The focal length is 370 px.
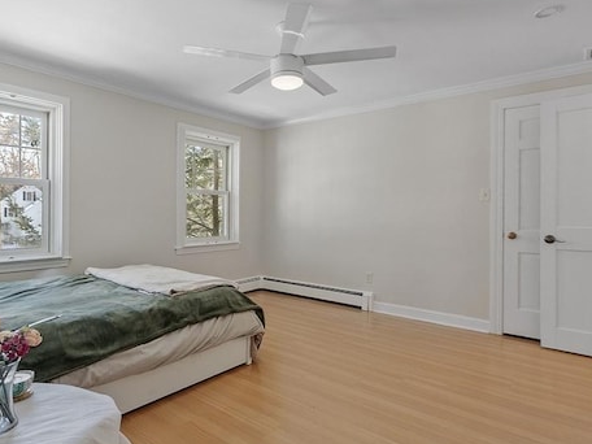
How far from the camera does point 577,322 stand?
330cm

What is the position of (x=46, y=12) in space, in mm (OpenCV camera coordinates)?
(-1633, -1367, 2303)

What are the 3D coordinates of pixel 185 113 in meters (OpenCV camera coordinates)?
(-1.35, -1.31, 4.40)

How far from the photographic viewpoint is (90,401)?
1269 mm

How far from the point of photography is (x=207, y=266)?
4739 millimetres

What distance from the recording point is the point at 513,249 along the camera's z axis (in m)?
3.72

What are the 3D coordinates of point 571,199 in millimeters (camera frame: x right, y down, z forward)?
(2305, -194, 3322)

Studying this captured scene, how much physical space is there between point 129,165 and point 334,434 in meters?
3.18

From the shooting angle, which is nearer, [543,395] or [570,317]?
[543,395]

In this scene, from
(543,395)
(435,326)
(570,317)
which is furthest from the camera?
(435,326)

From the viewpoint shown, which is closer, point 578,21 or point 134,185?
point 578,21

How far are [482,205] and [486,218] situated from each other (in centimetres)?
13

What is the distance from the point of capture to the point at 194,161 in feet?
15.4

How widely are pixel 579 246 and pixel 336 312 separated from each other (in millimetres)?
2372

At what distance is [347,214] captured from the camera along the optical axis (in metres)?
4.78

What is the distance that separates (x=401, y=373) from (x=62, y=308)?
7.68 feet

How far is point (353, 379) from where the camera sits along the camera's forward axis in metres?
2.68

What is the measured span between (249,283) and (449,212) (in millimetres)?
2817

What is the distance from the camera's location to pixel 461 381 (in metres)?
2.72

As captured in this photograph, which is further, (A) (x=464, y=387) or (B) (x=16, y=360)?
(A) (x=464, y=387)

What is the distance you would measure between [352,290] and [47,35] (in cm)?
396

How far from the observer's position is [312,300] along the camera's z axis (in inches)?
197

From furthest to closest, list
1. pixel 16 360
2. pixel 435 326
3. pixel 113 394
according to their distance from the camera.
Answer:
pixel 435 326, pixel 113 394, pixel 16 360
